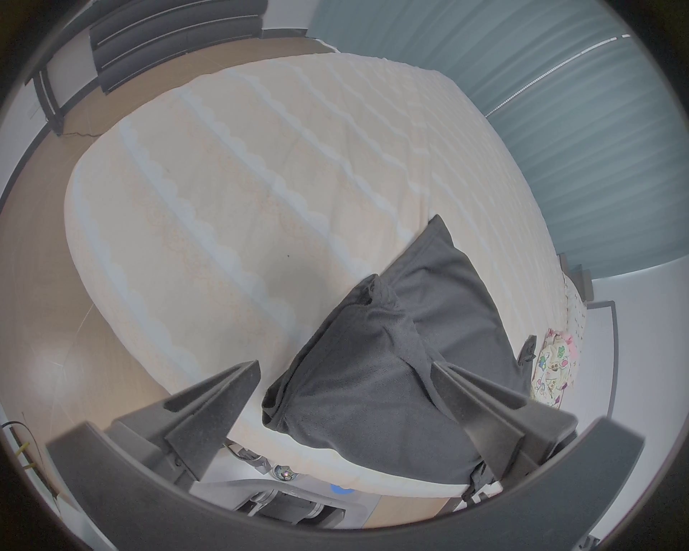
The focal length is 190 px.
depth of the spot at [375, 330]: 164 millimeters
depth reading for the spot at [474, 158]: 370 millimeters
camera depth of the spot at [344, 272]: 167 millimeters
